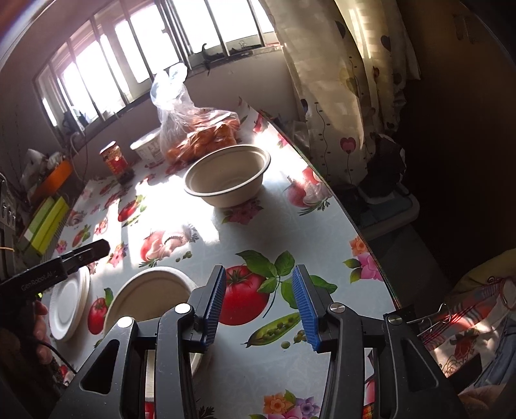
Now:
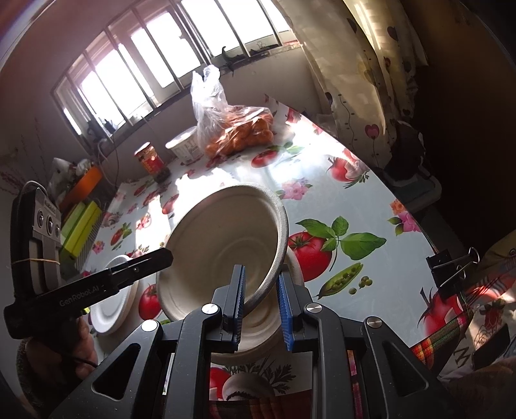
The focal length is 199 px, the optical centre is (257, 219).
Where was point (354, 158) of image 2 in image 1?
[316, 179]
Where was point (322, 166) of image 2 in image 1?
[279, 185]
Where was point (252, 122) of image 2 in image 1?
[215, 128]
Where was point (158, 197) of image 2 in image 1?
[118, 200]
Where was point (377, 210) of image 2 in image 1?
[332, 247]
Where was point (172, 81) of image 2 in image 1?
[147, 77]
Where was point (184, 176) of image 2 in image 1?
[145, 180]
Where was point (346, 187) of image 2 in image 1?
[301, 214]
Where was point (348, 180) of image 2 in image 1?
[305, 206]
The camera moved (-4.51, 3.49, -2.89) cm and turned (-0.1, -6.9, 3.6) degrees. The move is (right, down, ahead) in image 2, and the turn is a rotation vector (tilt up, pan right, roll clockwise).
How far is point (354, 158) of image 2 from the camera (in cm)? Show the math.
Match in image 1: (316, 179)
Lens distortion: too large to triangulate
Estimated depth ≈ 27.2 cm
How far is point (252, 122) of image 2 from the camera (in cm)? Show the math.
Match in image 1: (215, 128)
Lens distortion: too large to triangulate
Estimated depth ≈ 44.7 cm
